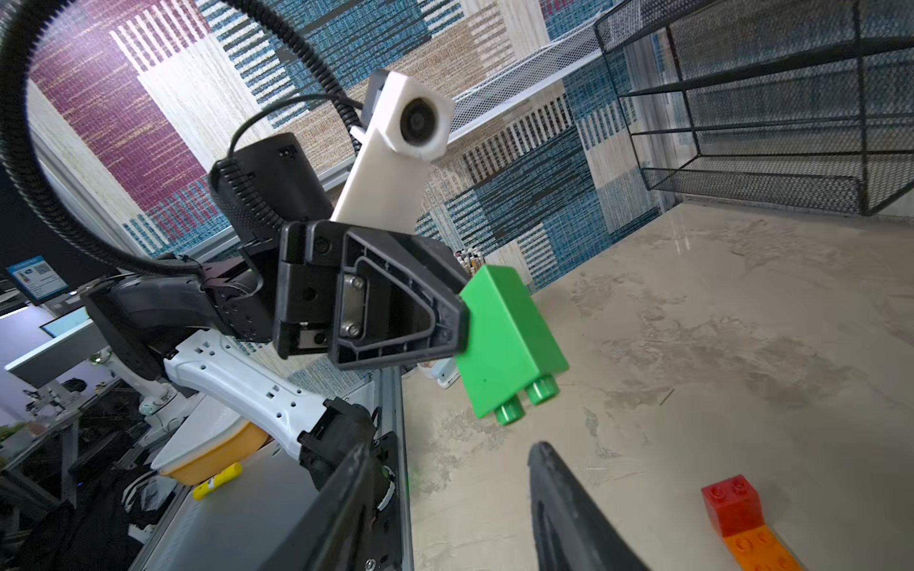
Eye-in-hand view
For the TCP to reach the green lego brick located at (512, 358), what translation is needed in the TCP frame? -> The green lego brick located at (512, 358) is 2 cm right, 3 cm up and 1 cm forward.
